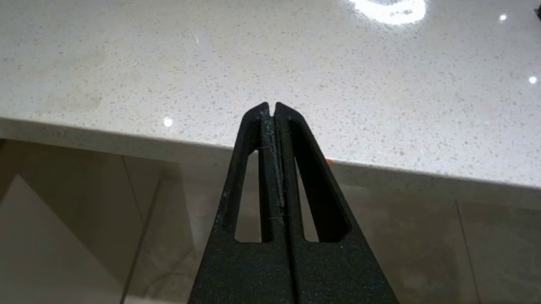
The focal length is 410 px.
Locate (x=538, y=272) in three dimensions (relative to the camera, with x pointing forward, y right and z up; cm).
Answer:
(129.6, 79.4, -35.9)

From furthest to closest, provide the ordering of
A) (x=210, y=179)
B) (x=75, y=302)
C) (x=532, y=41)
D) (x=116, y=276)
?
(x=210, y=179) → (x=116, y=276) → (x=75, y=302) → (x=532, y=41)

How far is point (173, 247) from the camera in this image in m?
1.21

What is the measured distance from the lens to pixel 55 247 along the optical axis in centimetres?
61.2

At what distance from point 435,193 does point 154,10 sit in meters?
0.39

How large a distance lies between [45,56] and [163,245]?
871mm

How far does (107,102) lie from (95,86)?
1.17 inches

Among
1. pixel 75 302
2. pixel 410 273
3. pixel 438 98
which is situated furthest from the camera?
pixel 410 273

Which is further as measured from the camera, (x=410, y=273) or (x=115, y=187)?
(x=410, y=273)

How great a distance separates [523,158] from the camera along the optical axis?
1.362 ft

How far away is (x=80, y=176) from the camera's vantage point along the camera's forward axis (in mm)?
663

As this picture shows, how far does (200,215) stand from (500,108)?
988 mm

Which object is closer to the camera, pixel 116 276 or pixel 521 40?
pixel 521 40

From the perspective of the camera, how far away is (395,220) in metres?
1.36

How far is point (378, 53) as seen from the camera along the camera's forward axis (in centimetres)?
49.7

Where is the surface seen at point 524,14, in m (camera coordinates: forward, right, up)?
(0.575, 0.342, 0.187)

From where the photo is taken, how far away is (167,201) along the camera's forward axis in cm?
130.6

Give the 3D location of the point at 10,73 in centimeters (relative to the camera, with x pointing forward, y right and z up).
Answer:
(41.8, -28.4, 8.5)

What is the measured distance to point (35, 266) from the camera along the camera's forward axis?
559 millimetres

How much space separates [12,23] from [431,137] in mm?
499

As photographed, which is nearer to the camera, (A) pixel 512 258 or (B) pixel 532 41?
(B) pixel 532 41

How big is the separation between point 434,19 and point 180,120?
369mm

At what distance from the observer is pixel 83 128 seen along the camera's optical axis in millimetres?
383
